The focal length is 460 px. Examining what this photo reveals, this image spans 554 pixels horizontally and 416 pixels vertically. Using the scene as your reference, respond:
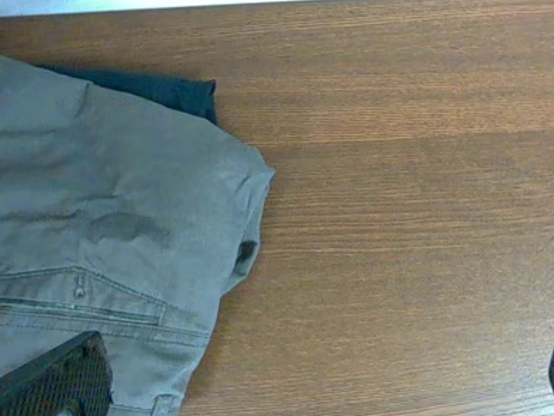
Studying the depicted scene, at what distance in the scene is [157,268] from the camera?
0.347 meters

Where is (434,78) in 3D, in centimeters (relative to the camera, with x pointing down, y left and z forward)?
(-12.7, -15.4, 42.7)

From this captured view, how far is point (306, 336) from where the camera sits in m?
0.403

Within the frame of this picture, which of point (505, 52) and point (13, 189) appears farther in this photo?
point (505, 52)

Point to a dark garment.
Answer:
[150, 86]

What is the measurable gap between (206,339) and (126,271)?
7.7 cm

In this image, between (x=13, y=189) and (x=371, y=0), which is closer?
(x=13, y=189)

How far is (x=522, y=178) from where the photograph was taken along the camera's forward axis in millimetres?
406

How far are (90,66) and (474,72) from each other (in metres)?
0.371

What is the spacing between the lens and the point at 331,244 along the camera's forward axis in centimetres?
41.3

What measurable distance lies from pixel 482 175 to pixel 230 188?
0.768 feet

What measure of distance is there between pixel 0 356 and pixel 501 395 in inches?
15.37

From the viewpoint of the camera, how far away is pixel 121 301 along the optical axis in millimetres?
348

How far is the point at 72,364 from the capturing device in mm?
89

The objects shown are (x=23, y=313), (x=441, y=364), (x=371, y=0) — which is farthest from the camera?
(x=371, y=0)

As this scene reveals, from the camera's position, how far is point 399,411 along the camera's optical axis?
387mm

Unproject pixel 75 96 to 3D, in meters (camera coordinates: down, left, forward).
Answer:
(-0.092, 0.163, 0.395)

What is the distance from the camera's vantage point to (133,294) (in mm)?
349
